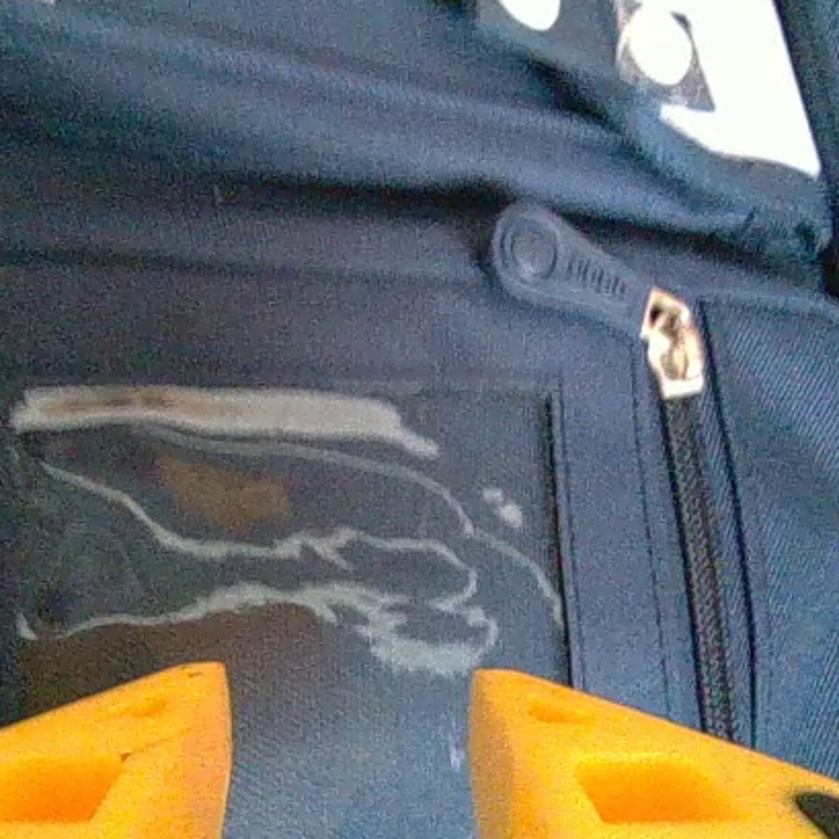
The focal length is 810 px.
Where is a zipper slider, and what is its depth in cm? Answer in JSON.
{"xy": [671, 335], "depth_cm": 13.7}
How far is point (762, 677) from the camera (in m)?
0.13
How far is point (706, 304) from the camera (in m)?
0.14
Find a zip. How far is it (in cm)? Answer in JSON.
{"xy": [548, 265], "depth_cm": 13.0}
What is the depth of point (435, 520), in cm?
12.1
